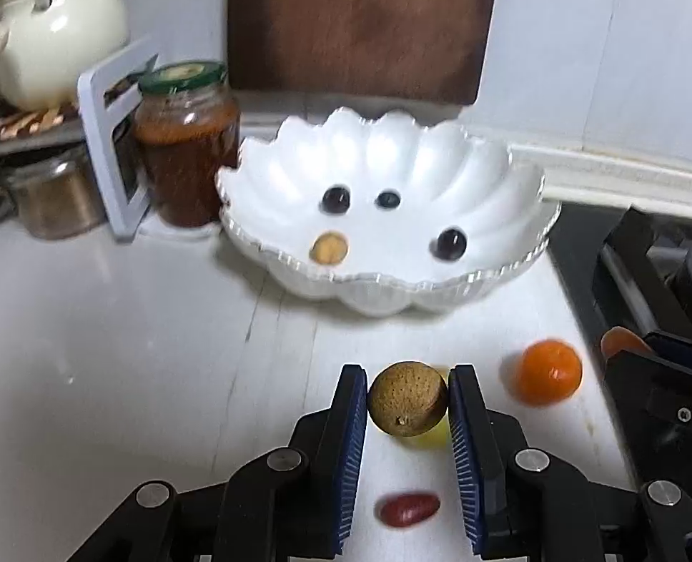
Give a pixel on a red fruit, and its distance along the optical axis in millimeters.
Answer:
(409, 510), 204 millimeters

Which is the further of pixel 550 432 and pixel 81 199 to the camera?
pixel 81 199

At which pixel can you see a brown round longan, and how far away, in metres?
[407, 399], 0.111 metres

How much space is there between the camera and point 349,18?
14.82 inches

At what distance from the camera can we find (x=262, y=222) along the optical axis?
1.221 feet

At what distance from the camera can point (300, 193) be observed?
425mm

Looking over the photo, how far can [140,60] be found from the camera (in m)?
0.365

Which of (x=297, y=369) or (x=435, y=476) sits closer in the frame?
(x=435, y=476)

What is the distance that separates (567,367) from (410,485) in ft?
0.399

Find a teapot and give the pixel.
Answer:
(55, 38)

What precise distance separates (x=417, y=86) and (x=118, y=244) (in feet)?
1.117

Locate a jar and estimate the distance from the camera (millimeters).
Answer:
(187, 141), 342 millimeters

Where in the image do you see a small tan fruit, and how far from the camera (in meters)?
(329, 249), 0.345 meters

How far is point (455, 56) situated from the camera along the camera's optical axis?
1.275 ft

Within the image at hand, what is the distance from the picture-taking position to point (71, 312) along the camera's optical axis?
0.325 meters

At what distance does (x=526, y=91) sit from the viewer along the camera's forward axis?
434mm

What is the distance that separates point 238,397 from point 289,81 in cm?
32.0

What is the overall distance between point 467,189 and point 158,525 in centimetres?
42.4

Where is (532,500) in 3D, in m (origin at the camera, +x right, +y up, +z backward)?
(0.031, -0.038, -0.064)

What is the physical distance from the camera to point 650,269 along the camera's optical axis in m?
0.296

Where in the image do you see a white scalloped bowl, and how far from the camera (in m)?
[484,181], 0.420 m

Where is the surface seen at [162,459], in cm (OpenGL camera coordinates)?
(-11.5, -10.8, -23.7)

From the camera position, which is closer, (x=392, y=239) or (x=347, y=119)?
(x=392, y=239)
